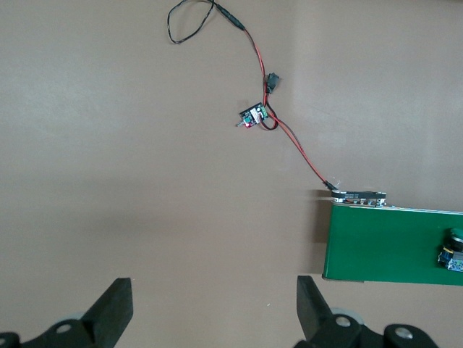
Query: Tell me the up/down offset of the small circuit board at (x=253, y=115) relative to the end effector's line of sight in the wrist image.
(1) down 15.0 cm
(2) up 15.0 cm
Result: 2
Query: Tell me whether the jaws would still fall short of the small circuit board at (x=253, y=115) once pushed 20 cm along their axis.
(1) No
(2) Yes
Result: 2
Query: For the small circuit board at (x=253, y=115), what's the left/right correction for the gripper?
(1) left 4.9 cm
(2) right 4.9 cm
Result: 2
